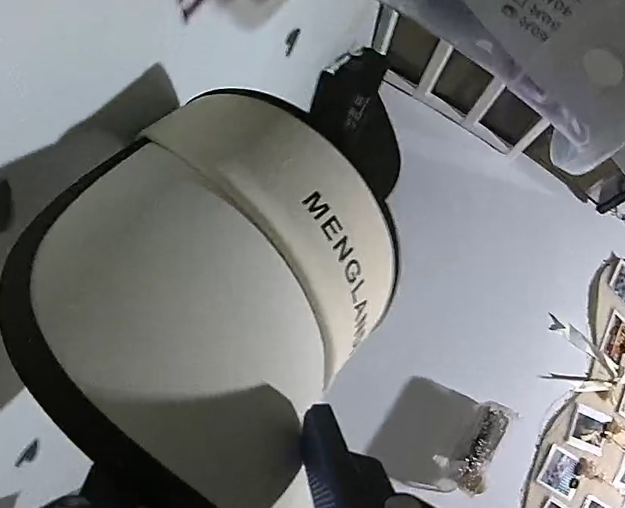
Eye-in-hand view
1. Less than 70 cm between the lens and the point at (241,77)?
Yes
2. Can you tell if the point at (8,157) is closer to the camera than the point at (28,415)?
Yes
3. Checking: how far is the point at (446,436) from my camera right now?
63.8 cm
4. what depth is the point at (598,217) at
75.1 cm
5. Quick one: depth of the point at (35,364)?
8.4 cm
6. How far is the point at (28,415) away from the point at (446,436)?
57.9 cm
